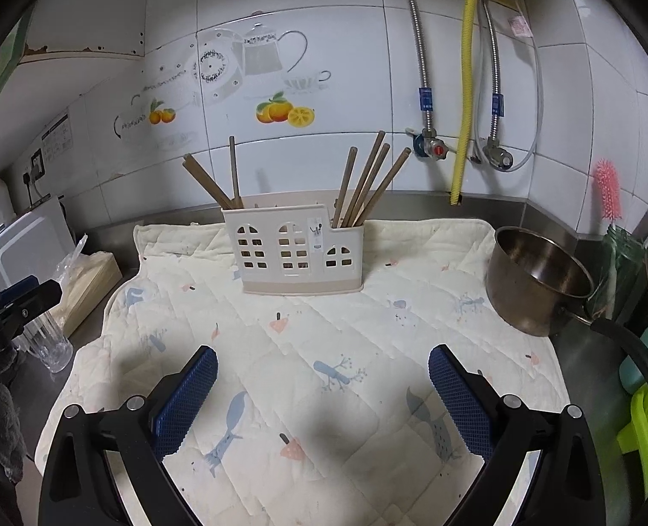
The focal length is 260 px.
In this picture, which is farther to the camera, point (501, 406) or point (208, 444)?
point (208, 444)

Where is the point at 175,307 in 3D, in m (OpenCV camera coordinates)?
(-0.247, 0.071, 0.382)

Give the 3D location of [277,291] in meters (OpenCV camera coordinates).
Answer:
(-0.072, 0.043, 0.398)

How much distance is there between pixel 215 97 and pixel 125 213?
0.350 meters

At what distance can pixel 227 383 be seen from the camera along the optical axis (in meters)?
0.264

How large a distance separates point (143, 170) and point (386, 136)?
0.492m

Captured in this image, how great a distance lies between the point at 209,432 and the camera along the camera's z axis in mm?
209

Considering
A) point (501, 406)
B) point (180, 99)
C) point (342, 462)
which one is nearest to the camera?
point (501, 406)

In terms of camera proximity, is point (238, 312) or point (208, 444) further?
point (238, 312)

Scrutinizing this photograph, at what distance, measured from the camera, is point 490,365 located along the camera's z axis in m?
0.251

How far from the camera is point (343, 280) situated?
0.388 meters

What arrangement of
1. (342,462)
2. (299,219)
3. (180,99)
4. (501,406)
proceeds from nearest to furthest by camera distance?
(501,406) → (342,462) → (299,219) → (180,99)

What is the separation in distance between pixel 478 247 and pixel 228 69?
567mm

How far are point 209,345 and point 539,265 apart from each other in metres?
0.540

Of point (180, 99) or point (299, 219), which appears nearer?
point (299, 219)

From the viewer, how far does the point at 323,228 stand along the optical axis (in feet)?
1.119

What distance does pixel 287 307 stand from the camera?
14.77 inches

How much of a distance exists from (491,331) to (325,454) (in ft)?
0.863

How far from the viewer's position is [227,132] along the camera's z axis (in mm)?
409

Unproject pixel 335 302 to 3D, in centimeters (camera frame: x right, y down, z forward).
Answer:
(1.7, 5.7, 38.0)

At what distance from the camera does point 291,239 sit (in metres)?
0.350

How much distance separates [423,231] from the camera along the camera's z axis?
456 millimetres

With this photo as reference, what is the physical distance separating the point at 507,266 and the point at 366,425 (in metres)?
0.260
